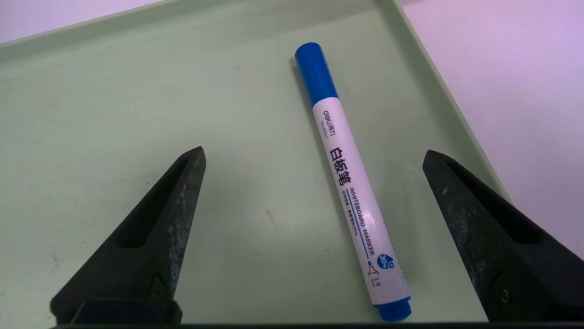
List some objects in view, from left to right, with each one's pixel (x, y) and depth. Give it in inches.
1. light green tray: [92, 114]; 7.1 in
2. blue white whiteboard marker: [387, 287]; 4.7 in

